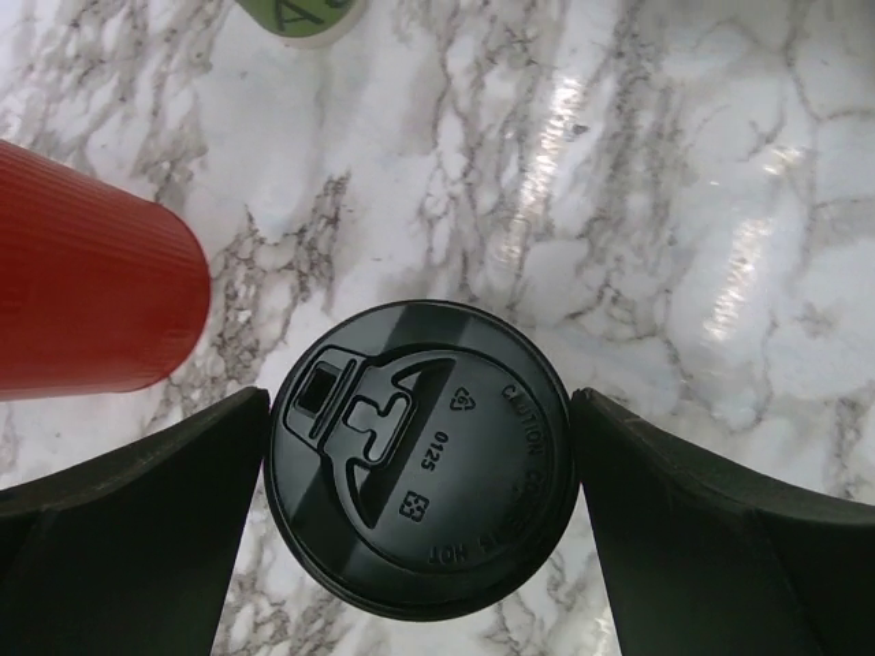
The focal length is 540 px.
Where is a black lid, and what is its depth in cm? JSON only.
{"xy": [420, 458], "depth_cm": 13.4}
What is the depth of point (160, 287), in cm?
24.7
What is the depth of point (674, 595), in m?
0.09
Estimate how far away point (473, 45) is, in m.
0.27
